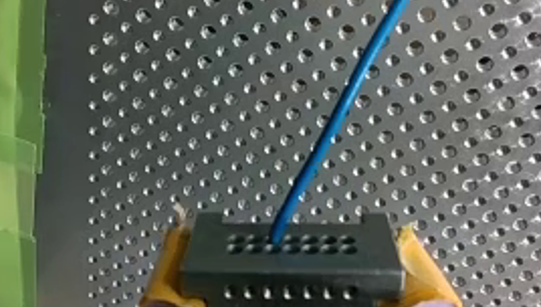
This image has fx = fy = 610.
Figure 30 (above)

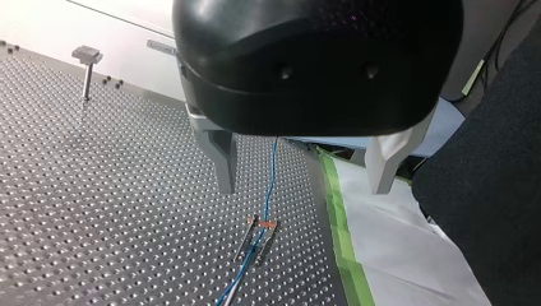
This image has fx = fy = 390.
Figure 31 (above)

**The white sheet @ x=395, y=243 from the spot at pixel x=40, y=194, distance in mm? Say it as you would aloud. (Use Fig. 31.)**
Six hundred fifty-five millimetres

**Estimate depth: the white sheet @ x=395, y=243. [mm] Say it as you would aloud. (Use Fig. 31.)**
Eight hundred fifteen millimetres

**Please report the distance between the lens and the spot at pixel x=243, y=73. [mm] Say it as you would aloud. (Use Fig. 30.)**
Three hundred seventy-seven millimetres

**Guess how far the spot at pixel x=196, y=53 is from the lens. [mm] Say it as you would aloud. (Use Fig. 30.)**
Three hundred seventy-four millimetres

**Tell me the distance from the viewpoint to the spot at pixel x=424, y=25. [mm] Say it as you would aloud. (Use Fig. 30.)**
Three hundred thirty-nine millimetres

